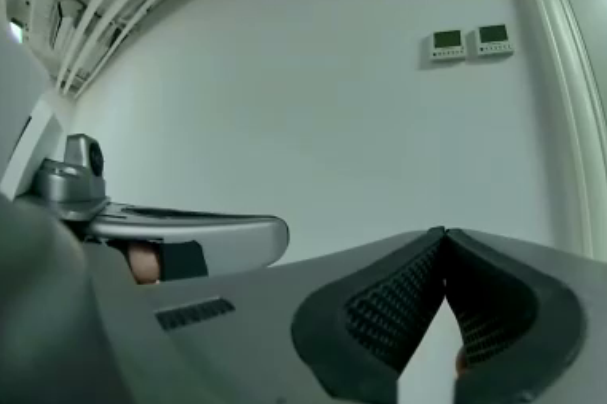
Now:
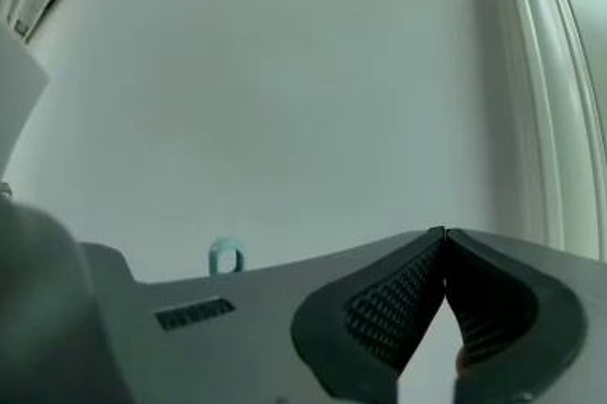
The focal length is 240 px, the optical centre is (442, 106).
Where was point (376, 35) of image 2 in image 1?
[477, 112]
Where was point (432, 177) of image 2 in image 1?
[519, 193]
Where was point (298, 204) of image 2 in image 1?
[447, 214]
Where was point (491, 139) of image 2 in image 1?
[549, 170]
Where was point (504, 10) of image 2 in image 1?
[551, 87]
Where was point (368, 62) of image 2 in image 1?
[475, 130]
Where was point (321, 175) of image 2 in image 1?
[459, 197]
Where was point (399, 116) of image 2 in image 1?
[498, 161]
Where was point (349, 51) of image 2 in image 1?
[462, 124]
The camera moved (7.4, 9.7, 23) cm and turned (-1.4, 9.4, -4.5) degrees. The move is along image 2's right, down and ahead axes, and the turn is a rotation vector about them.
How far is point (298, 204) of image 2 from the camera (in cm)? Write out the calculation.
Same point in image 1: (447, 214)
Lens distortion: too large to triangulate
Depth ≈ 23.0 cm
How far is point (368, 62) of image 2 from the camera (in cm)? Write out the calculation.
Same point in image 1: (475, 130)
Lens distortion: small
Without the rotation = (475, 130) rotated by (1.4, -9.4, 4.5) degrees = (434, 125)
Shift in x = 434 - 368 = 66 px
Pixels from centre = 434 - 442 = -8 px
Depth = (focal length · move right - pixels from centre · move ahead) / shift = (240 · 7.4 - (-8) · 23) / 66 = (1776 - (-184)) / 66 = 1960 / 66 = 29.7 cm
